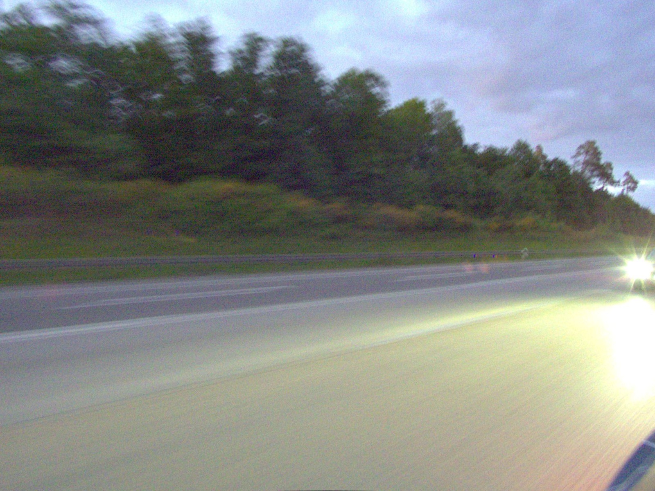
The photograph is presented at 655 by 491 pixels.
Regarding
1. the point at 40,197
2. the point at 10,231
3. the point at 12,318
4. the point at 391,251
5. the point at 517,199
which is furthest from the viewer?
the point at 517,199

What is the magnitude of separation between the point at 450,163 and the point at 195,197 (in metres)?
48.9

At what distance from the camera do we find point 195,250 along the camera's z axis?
74.4ft

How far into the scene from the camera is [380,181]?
178 feet

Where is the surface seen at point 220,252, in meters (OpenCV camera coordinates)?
(-6.16, 0.37, 23.54)

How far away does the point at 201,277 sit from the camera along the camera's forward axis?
18378mm

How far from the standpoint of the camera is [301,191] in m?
36.0

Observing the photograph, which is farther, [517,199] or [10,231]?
[517,199]

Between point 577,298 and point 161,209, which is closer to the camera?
point 577,298

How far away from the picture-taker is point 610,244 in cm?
7158

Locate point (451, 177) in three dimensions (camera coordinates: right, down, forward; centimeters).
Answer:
(1699, -890, 5537)

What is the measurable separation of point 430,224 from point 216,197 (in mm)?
21947

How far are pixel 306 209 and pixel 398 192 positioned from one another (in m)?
21.8

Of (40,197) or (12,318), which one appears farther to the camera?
(40,197)

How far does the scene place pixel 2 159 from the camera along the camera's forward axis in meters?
23.2

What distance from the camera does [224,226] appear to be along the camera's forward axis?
25.5 m

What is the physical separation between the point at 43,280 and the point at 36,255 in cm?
425

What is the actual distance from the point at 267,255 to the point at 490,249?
27.1 m

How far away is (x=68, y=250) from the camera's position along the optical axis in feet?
62.4

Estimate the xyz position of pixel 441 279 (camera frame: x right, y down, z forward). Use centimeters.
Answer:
(473, 136, 1681)

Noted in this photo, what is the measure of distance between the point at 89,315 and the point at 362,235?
85.5 feet

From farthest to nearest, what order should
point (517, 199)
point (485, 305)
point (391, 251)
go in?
point (517, 199), point (391, 251), point (485, 305)

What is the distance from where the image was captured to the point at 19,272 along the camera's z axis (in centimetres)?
1589
